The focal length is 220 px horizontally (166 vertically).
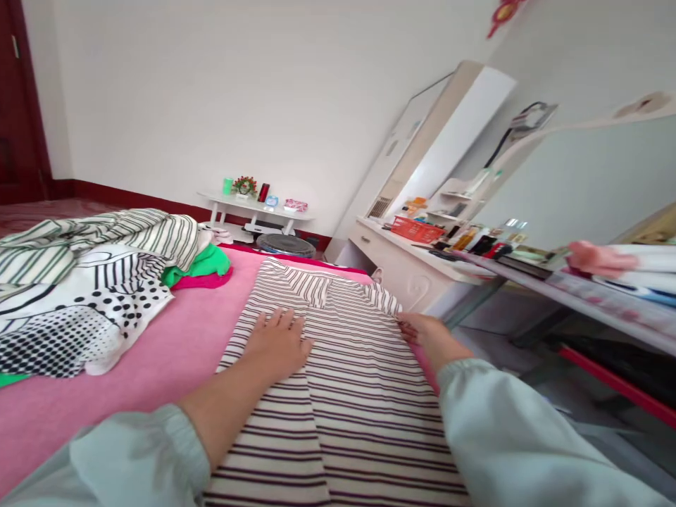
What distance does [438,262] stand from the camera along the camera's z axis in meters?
0.759

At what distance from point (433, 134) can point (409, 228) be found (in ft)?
2.696

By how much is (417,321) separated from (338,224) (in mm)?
1758

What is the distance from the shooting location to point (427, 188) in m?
1.553

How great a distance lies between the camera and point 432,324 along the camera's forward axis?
1.304 feet

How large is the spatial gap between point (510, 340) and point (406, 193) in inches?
44.75

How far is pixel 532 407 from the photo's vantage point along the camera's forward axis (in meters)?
0.254

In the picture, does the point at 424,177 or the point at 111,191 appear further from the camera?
the point at 111,191

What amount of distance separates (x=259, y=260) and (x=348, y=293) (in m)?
0.271

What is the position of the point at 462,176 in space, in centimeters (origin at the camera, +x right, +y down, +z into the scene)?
(70.3, -60.3, 147.2)

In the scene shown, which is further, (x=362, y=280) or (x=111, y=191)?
(x=111, y=191)

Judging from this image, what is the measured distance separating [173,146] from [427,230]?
212.7 centimetres

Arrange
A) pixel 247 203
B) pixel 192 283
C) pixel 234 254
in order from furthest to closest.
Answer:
1. pixel 247 203
2. pixel 234 254
3. pixel 192 283

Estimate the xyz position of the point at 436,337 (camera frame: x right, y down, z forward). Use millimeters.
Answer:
(141, 168, 370)

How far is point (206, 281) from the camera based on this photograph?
0.407 m

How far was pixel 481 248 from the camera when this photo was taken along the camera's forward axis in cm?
99.8

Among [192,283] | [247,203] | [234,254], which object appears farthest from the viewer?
[247,203]

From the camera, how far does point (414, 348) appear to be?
0.456m

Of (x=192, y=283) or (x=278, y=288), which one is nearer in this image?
(x=192, y=283)

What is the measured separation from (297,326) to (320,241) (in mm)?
2050

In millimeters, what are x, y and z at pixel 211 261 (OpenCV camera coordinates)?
(-289, 26, 446)

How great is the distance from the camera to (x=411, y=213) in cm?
148.3

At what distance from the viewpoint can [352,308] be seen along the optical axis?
0.518m
